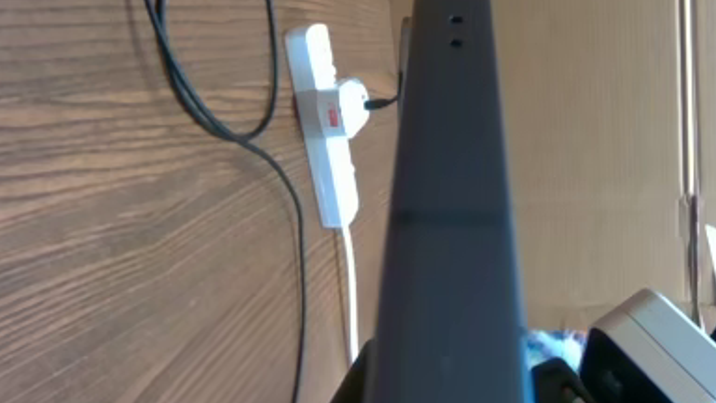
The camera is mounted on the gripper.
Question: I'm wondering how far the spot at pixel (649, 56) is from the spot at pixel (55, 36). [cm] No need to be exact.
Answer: About 80cm.

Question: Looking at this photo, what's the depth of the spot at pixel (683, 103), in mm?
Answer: About 846mm.

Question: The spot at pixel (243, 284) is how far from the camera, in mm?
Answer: About 488mm.

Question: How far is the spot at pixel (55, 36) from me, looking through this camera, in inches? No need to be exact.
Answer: About 12in.

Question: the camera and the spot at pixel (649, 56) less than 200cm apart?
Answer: Yes.

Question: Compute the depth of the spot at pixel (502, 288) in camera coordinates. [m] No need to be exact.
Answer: About 0.07m.

